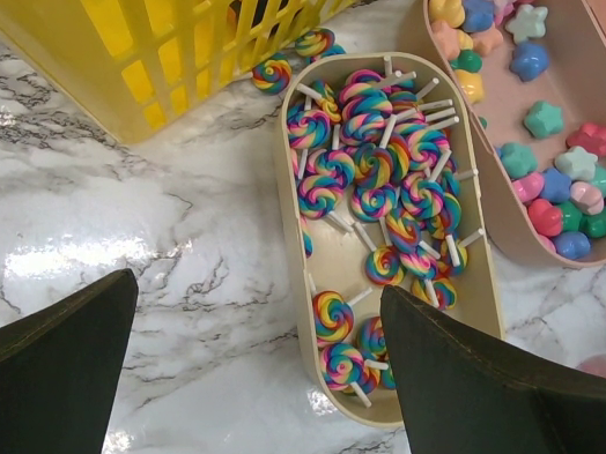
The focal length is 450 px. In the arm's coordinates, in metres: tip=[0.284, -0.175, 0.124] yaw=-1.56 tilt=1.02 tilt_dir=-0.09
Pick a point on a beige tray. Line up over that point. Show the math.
Beige tray: at (334, 263)
Where the gripper would land: (229, 300)
Error right in the image ≈ 0.060 m
Error up in the image ≈ 0.020 m
Image right, in the arm's axes = (cos(yaw), sin(yaw)) = (cos(-1.56), sin(-1.56)) = (0.011, -1.000)
Image up, in the arm's axes = (-sin(yaw), cos(yaw)) = (1.000, 0.011)
Move = error right × image right + error up × image up = 0.060 × (0.011, -1.000) + 0.020 × (1.000, 0.011) = (0.021, -0.060) m
Target = tip + move = (0.284, -0.175) + (0.021, -0.060) = (0.305, -0.235) m
Length of the move = √(0.021² + (-0.060)²) = 0.064 m
Lined up already (within 0.02 m)? 0.064 ≥ 0.02, so no
